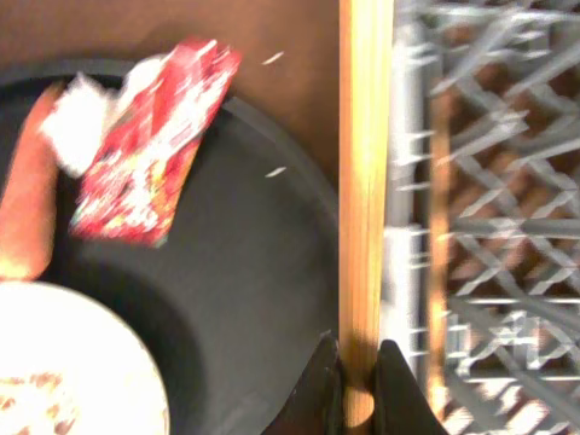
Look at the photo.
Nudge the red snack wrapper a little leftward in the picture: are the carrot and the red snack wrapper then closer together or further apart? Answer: Closer together.
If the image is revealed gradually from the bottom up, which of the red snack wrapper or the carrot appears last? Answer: The red snack wrapper.
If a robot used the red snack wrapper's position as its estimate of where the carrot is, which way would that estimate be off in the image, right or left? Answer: Right.
